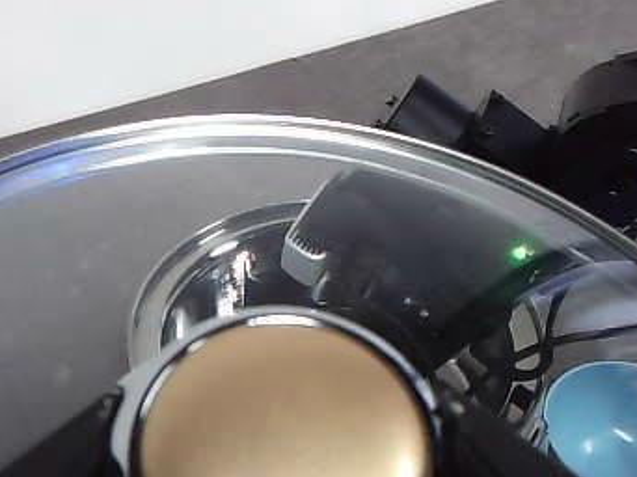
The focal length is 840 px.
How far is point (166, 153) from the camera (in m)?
0.20
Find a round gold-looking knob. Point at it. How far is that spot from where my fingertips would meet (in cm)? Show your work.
Where the fingertips would meet: pixel (279, 410), depth ≈ 13.3 cm
Round gold-looking knob: pixel (285, 444), depth ≈ 10.1 cm
Forward = object depth - fingertip depth = 10.1 - 13.3 = -3.2 cm
Right of the fingertips ≈ 0.1 cm
Down from the fingertips ≈ -0.2 cm
Distance = √(forward² + right² + down²) = √((-3.2)² + 0.1² + (-0.2)²) = 3.2 cm
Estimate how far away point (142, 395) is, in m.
0.11
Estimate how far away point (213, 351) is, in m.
0.11
